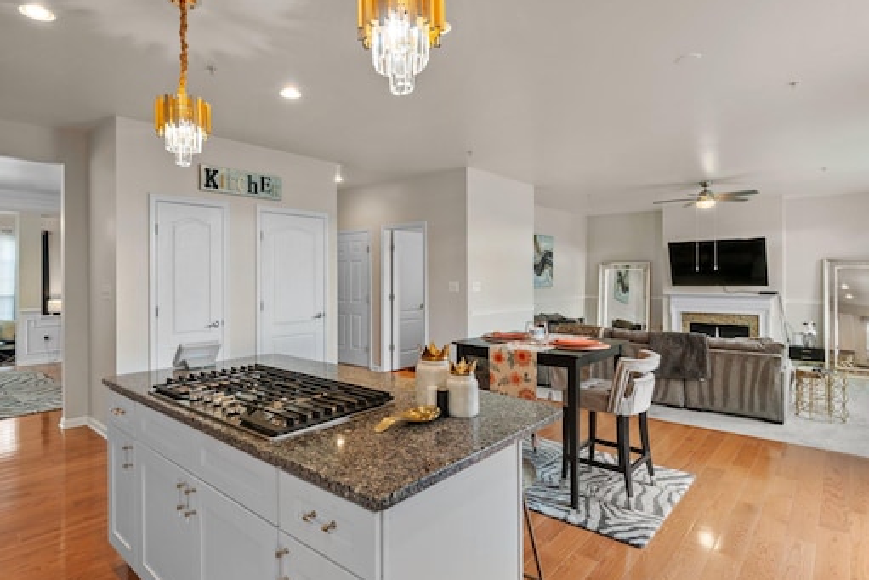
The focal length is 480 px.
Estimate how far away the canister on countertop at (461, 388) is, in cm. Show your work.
Endpoints: (462, 359), (465, 418)
Physical size ≈ 20.0 cm
Apparent size = √((465 − 462)² + (418 − 359)²) = 59 px
Distance from the camera = focal length × physical size ÷ apparent size = 480 × 20.0 ÷ 59 = 162.7 cm
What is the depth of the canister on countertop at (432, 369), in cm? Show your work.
Endpoints: (432, 342), (431, 405)
Physical size ≈ 21.7 cm
Apparent size = √((432 − 431)² + (405 − 342)²) = 63 px
Distance from the camera = focal length × physical size ÷ apparent size = 480 × 21.7 ÷ 63 = 165.3 cm
